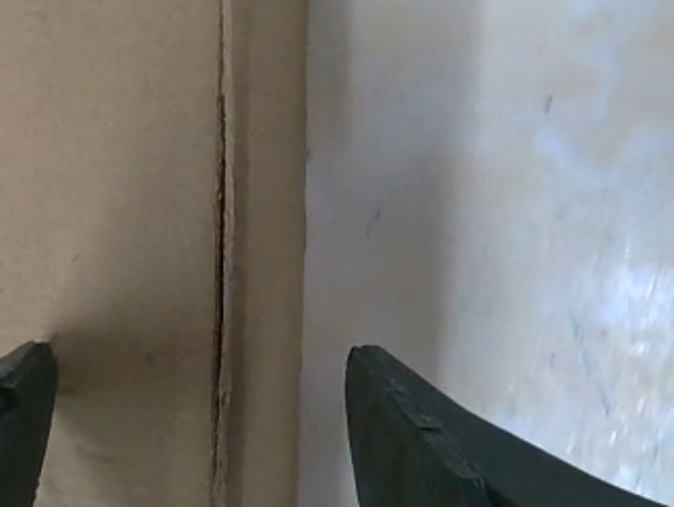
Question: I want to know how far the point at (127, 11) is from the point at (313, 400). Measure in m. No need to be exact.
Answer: 0.10 m

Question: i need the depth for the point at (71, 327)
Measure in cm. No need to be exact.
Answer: 14 cm

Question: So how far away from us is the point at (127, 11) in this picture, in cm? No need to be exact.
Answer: 14 cm

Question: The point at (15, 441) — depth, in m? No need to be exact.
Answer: 0.12 m

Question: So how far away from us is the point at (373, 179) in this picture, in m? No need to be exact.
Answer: 0.19 m

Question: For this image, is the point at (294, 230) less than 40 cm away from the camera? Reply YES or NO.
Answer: YES

